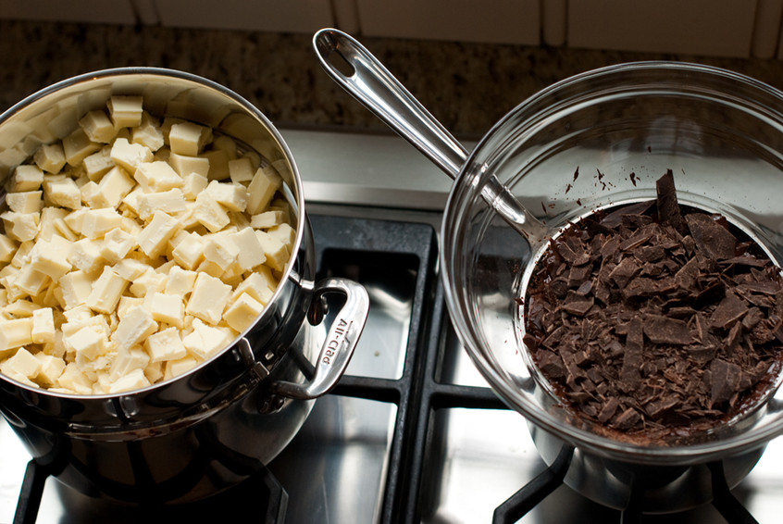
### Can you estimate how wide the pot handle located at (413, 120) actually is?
2.1 cm

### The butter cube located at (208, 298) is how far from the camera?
69.6 cm

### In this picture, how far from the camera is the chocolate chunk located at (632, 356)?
66.6 cm

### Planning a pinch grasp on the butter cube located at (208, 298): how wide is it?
2.0 cm

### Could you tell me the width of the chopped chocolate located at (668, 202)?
1.1 cm

